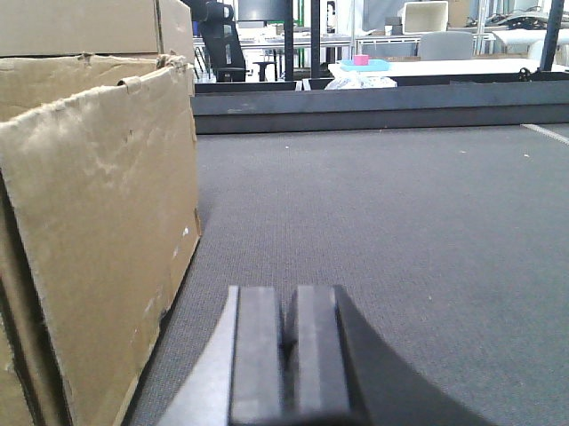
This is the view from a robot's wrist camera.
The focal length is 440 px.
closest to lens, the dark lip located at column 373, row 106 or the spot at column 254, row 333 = The spot at column 254, row 333
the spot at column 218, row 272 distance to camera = 41.2 cm
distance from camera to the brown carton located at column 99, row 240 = 22.2 cm
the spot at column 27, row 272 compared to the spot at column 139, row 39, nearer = The spot at column 27, row 272
